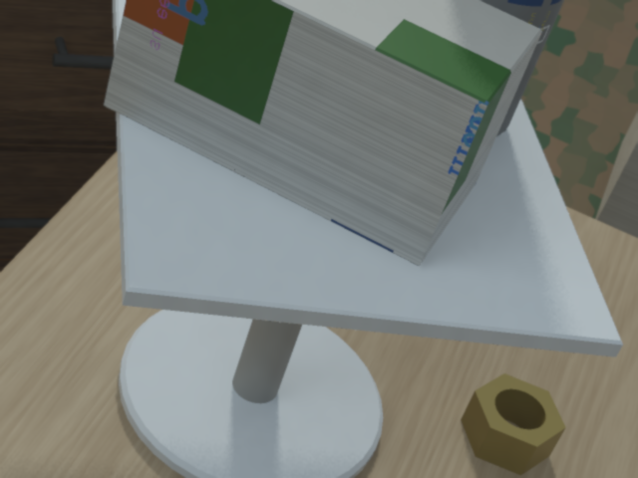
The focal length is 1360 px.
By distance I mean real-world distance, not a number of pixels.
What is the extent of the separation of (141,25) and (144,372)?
0.18m

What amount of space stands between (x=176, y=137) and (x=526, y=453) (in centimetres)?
23.3

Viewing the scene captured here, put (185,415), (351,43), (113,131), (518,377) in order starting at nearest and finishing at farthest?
(351,43) → (185,415) → (518,377) → (113,131)

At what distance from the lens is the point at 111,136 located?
1.49 m

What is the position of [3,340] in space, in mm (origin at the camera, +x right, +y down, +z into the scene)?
(-138, 44, 596)

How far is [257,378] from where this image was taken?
58.7 centimetres

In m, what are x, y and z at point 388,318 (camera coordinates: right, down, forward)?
(0.023, 0.026, 0.443)

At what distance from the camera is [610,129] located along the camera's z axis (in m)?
2.52

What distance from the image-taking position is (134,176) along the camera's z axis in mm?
462

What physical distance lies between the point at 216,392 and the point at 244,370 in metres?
0.02

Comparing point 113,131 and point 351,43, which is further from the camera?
point 113,131

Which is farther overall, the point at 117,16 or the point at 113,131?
the point at 113,131

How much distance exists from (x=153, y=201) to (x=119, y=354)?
0.17 m

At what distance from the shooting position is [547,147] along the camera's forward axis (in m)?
2.42

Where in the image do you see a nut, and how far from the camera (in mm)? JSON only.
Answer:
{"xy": [519, 411], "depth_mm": 638}

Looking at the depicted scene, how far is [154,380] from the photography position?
23.24 inches

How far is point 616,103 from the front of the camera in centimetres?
260.7

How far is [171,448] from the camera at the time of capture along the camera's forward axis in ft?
1.85
